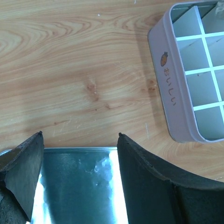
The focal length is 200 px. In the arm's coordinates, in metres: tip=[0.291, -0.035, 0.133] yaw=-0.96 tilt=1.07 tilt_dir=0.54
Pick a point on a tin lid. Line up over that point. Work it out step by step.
Tin lid: at (76, 187)
Going straight down, the gripper lands at: (69, 142)
Gap right in the image ≈ 0.010 m
Gap up in the image ≈ -0.057 m
Image right, in the arm's axes = (cos(yaw), sin(yaw)) = (cos(-0.96), sin(-0.96)) = (0.574, -0.819)
Image up, in the arm's axes = (-sin(yaw), cos(yaw)) = (0.819, 0.574)
Move = gap right × image right + gap up × image up = 0.010 × (0.574, -0.819) + (-0.057) × (0.819, 0.574) = (-0.041, -0.041) m
Target = tip + move = (0.291, -0.035) + (-0.041, -0.041) = (0.250, -0.076) m
Distance to move = √((-0.041)² + (-0.041)²) = 0.058 m
Lined up before moving (within 0.02 m)? 0.058 ≥ 0.02, so no
